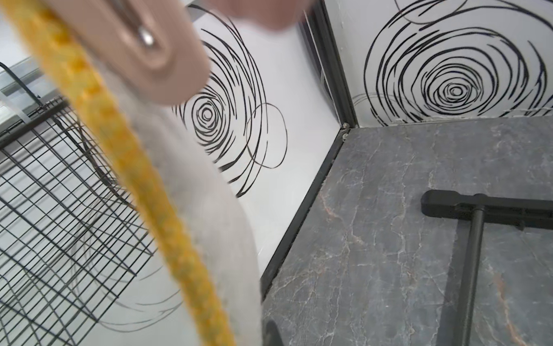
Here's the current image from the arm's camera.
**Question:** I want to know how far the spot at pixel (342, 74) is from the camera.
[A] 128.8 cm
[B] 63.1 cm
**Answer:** [B]

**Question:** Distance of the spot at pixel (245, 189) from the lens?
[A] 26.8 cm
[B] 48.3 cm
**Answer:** [B]

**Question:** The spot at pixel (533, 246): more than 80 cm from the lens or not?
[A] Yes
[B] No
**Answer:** [B]

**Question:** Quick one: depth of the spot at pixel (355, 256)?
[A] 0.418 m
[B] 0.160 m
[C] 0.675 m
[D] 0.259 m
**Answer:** [A]

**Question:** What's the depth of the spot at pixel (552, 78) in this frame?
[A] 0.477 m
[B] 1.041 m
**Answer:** [A]

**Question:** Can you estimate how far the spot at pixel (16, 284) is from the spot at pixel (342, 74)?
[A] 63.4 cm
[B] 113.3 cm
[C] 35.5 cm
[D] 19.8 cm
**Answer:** [A]

